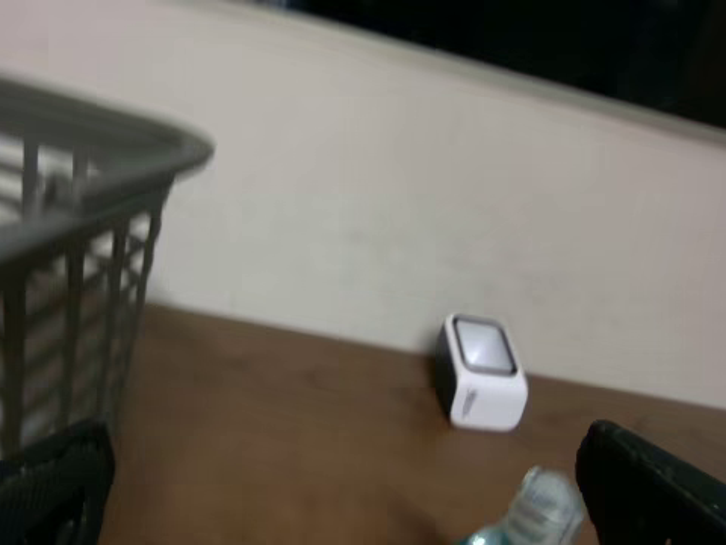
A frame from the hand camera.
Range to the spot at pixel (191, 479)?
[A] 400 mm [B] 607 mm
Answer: [A]
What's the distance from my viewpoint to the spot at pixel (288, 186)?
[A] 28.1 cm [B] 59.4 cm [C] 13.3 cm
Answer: [B]
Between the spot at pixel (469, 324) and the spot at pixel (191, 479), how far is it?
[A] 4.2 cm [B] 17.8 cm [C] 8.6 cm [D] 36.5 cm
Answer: [D]
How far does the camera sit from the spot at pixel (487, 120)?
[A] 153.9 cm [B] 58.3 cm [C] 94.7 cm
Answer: [B]
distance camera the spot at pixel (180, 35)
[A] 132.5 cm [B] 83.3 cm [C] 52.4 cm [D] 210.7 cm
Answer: [C]
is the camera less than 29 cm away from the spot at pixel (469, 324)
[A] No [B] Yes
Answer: [A]
